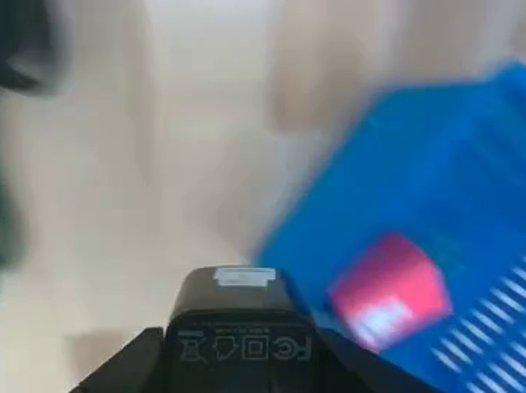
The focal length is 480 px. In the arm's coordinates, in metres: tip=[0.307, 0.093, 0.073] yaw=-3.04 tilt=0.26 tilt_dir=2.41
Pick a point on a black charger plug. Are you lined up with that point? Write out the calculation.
Black charger plug: at (239, 328)
Going straight down, the gripper lands at: (239, 346)
Error right in the image ≈ -0.004 m
Error up in the image ≈ 0.018 m
Image right, in the arm's axes = (cos(yaw), sin(yaw)) = (cos(-3.04), sin(-3.04)) = (-0.995, -0.101)
Image up, in the arm's axes = (-sin(yaw), cos(yaw)) = (0.101, -0.995)
Move = error right × image right + error up × image up = -0.004 × (-0.995, -0.101) + 0.018 × (0.101, -0.995) = (0.006, -0.018) m
Target = tip + move = (0.307, 0.093) + (0.006, -0.018) = (0.313, 0.075) m
Distance to move = √(0.006² + (-0.018)²) = 0.019 m
Lined up (within 0.02 m)? 0.019 < 0.02, so yes
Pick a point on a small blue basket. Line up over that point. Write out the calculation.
Small blue basket: at (484, 232)
Going straight down, the gripper lands at: (239, 346)
Error right in the image ≈ 0.144 m
Error up in the image ≈ -0.029 m (measured in the arm's xy plane; from this camera angle, the point appears above the landing spot)
Image right, in the arm's axes = (cos(yaw), sin(yaw)) = (cos(-3.04), sin(-3.04)) = (-0.995, -0.101)
Image up, in the arm's axes = (-sin(yaw), cos(yaw)) = (0.101, -0.995)
Move = error right × image right + error up × image up = 0.144 × (-0.995, -0.101) + (-0.029) × (0.101, -0.995) = (-0.146, 0.014) m
Target = tip + move = (0.307, 0.093) + (-0.146, 0.014) = (0.161, 0.107) m
Distance to move = √((-0.146)² + 0.014²) = 0.147 m
Lined up before the move (within 0.02 m)? 0.147 ≥ 0.02, so no
